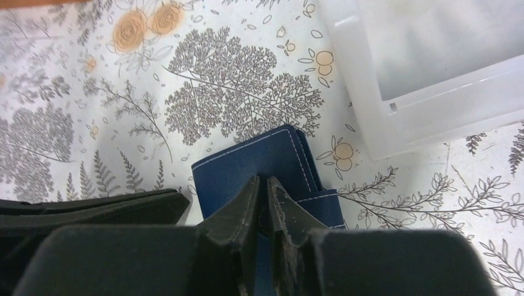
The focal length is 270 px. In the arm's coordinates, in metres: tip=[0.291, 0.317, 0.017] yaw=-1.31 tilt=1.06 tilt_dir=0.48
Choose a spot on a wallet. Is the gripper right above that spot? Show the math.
Wallet: at (274, 155)
Spot straight below the gripper: (265, 183)
Gap right in the picture ≈ 0.005 m
Gap up in the picture ≈ 0.016 m
Picture right, in the arm's axes = (cos(yaw), sin(yaw)) = (cos(-1.31), sin(-1.31)) = (0.258, -0.966)
Picture up, in the arm's axes = (-sin(yaw), cos(yaw)) = (0.966, 0.258)
Move = gap right * picture right + gap up * picture up = 0.005 * (0.258, -0.966) + 0.016 * (0.966, 0.258) = (0.017, -0.001) m
Target = tip + move = (0.291, 0.317) + (0.017, -0.001) = (0.308, 0.316) m
Distance to move = sqrt(0.017^2 + (-0.001)^2) = 0.017 m
Lined up (within 0.02 m)? 0.017 < 0.02, so yes
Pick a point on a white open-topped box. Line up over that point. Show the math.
White open-topped box: at (430, 52)
Spot straight below the gripper: (265, 183)
Gap right in the picture ≈ 0.090 m
Gap up in the picture ≈ 0.070 m
Picture right, in the arm's axes = (cos(yaw), sin(yaw)) = (cos(-1.31), sin(-1.31)) = (0.258, -0.966)
Picture up, in the arm's axes = (-sin(yaw), cos(yaw)) = (0.966, 0.258)
Move = gap right * picture right + gap up * picture up = 0.090 * (0.258, -0.966) + 0.070 * (0.966, 0.258) = (0.091, -0.069) m
Target = tip + move = (0.291, 0.317) + (0.091, -0.069) = (0.382, 0.248) m
Distance to move = sqrt(0.091^2 + (-0.069)^2) = 0.114 m
Lined up to begin with (within 0.02 m)? 0.114 >= 0.02, so no
